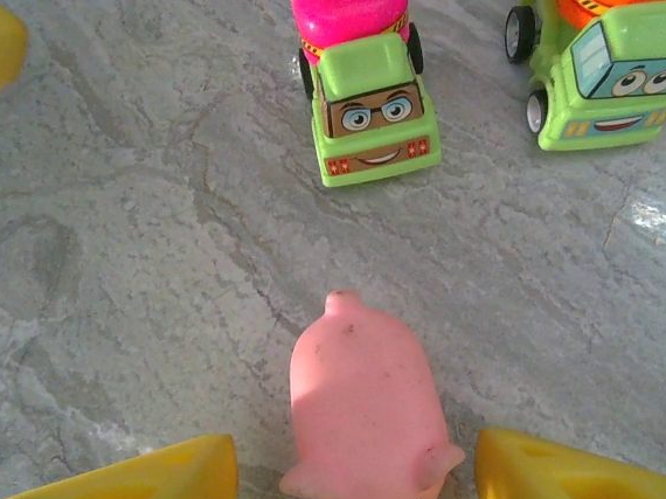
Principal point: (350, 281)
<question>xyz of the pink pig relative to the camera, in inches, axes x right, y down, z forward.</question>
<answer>[0.2, 1.2, 3.2]</answer>
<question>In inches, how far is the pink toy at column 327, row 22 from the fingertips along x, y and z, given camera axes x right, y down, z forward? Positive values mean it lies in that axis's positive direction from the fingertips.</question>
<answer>[-0.2, -3.5, 0.0]</answer>
